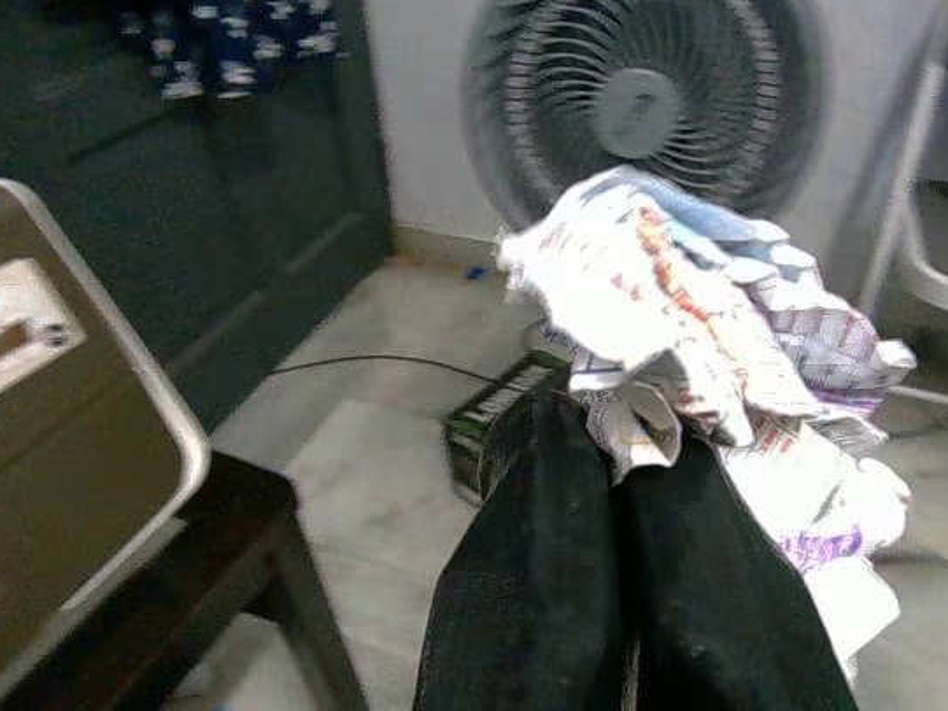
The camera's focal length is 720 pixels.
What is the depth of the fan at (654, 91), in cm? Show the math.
Physical size ≈ 24.8 cm
Endpoints: (465, 91), (820, 91)
Size in the image = 820 − 465 = 355 px
Distance from the camera = focal length × physical size / size in the image = 720 × 24.8 / 355 = 50.3 cm
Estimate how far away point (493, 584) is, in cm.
6.2
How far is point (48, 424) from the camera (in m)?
0.366
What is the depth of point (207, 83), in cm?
94.4
